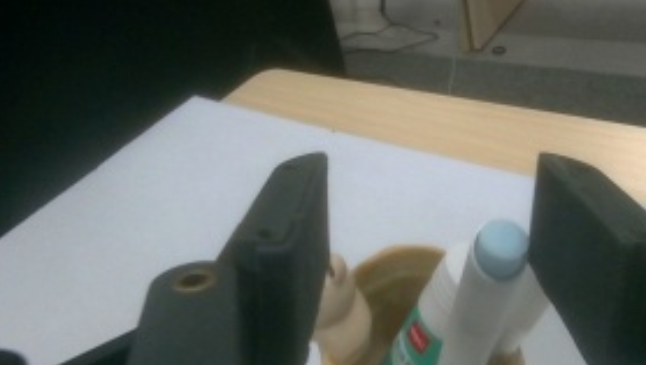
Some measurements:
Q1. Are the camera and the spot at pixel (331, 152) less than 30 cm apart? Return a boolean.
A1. False

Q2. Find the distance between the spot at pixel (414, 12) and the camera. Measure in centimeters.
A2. 211.1 cm.

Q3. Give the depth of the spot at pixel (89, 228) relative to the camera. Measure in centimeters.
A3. 42.3 cm.

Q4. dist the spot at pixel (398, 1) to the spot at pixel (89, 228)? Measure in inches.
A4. 81.7 in.

